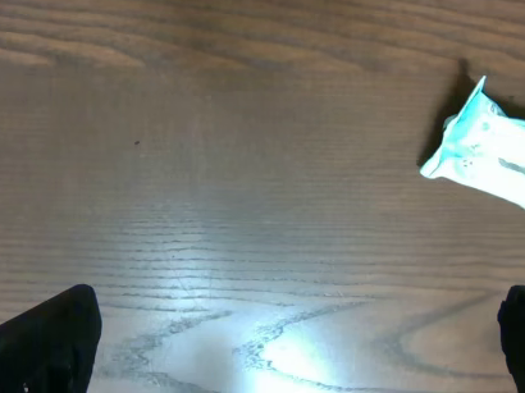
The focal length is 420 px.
How far apart sideways are the gripper tips and the packet at pixel (505, 155), and in what direction?

155 millimeters right

If the hand keeps moving straight where it points, how far until the fingertips are level with the packet at pixel (505, 155)?

about 208 millimeters

